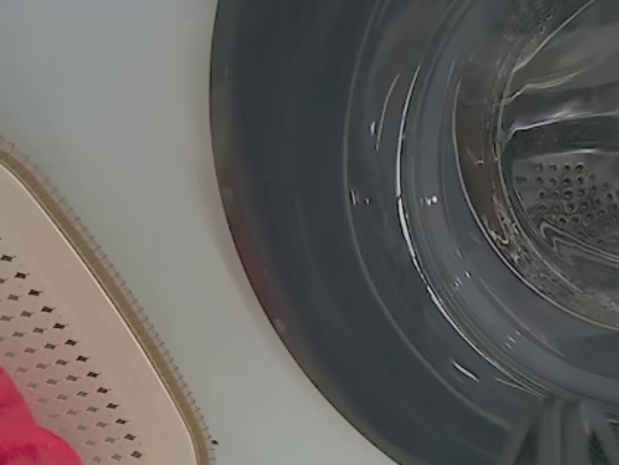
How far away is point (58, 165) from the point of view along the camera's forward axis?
485mm

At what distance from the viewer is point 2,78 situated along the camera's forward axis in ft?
1.540

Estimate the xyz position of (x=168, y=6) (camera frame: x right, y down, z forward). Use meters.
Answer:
(-0.066, -0.112, 0.409)

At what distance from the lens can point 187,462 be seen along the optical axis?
461mm

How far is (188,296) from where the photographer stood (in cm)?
49.9

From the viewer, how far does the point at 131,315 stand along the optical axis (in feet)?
1.508

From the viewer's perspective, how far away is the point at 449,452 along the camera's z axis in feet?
1.362

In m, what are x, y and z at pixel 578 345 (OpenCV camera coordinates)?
(0.165, 0.071, 0.428)

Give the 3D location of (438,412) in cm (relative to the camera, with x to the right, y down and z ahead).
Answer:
(7.3, 10.6, 41.3)

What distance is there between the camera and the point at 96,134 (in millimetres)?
464

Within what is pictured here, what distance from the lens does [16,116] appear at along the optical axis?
0.479 m

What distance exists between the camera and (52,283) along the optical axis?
0.459 metres
